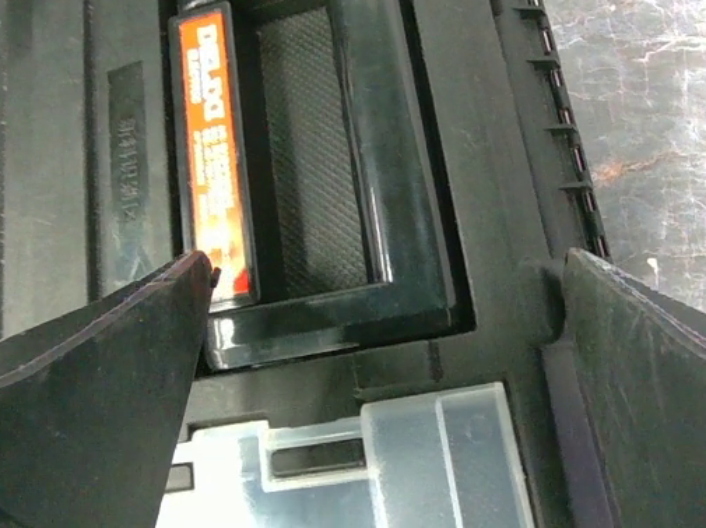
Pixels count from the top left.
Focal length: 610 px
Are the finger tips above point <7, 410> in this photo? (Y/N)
Y
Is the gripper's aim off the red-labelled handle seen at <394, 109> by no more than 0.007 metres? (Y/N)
N
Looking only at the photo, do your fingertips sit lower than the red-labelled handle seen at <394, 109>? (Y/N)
Y
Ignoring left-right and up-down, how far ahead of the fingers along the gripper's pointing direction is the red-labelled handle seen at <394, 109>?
about 4 centimetres
